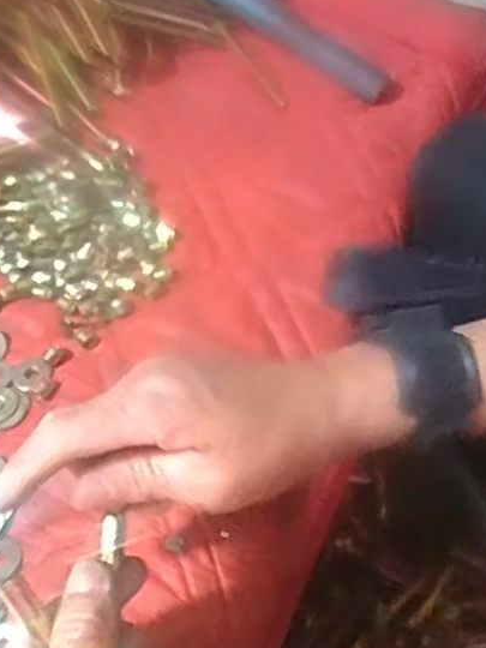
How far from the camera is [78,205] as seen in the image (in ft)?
1.678

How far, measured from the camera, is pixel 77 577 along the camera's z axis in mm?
310

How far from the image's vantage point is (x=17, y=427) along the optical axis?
427 millimetres

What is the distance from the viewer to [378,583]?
676mm

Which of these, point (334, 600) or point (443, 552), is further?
point (443, 552)

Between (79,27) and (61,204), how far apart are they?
0.150 metres

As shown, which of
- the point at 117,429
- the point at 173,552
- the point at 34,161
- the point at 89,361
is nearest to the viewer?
the point at 117,429

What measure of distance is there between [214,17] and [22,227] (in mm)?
247

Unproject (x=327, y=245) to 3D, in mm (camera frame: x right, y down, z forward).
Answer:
(53, -50, 482)

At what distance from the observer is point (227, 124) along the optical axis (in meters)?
0.555

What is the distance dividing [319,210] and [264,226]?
0.038 meters

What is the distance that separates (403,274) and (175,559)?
0.178m

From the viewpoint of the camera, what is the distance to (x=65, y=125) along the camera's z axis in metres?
0.550

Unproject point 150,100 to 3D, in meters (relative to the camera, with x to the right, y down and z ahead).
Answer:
(-0.069, -0.168, 0.571)

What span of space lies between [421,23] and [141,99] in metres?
0.232

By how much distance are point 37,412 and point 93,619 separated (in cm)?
16.6

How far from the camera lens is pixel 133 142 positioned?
54.6cm

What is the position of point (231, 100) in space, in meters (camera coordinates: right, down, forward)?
(-0.009, -0.167, 0.568)

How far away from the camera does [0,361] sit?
1.496 feet

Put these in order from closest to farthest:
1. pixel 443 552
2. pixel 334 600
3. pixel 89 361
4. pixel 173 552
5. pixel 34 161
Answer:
pixel 173 552, pixel 89 361, pixel 34 161, pixel 334 600, pixel 443 552

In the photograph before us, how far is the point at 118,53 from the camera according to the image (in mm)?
566

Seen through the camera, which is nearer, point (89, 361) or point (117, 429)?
point (117, 429)
